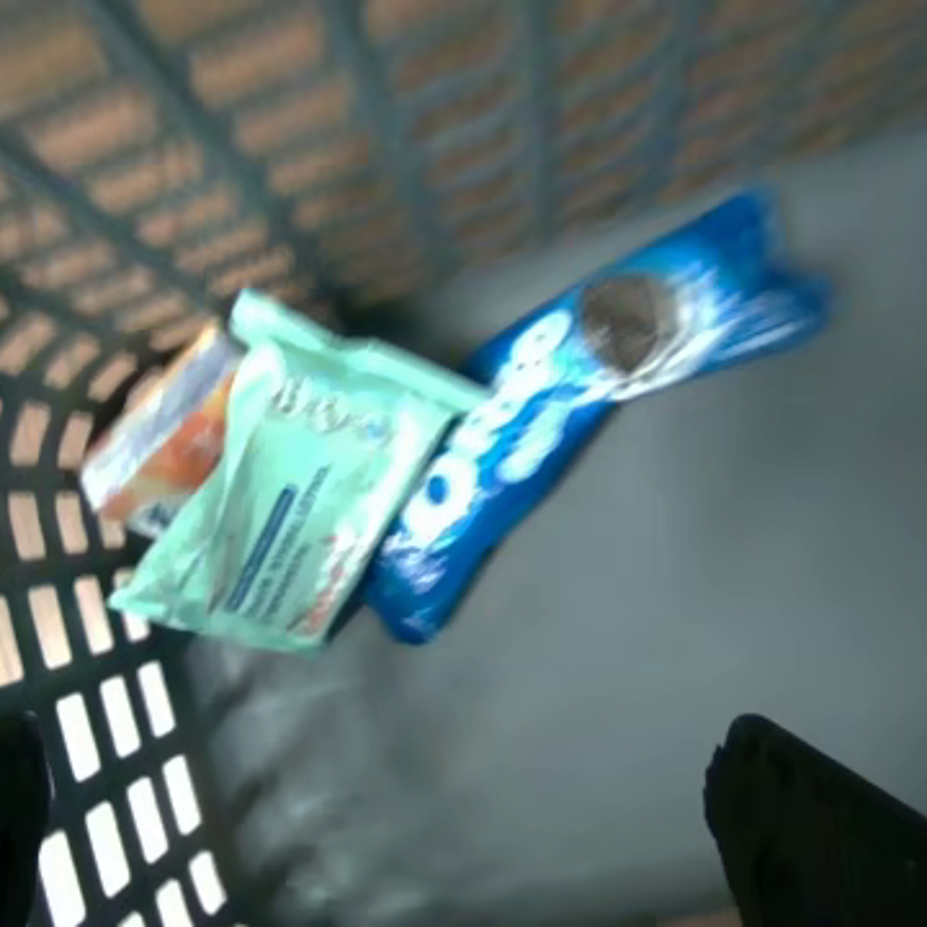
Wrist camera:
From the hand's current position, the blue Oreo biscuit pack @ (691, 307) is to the right.
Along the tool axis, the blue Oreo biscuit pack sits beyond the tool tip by 20 centimetres.
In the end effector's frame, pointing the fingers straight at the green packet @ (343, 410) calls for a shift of 1 centimetre left and 3 centimetres down.
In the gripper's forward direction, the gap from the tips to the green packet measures 17 centimetres.
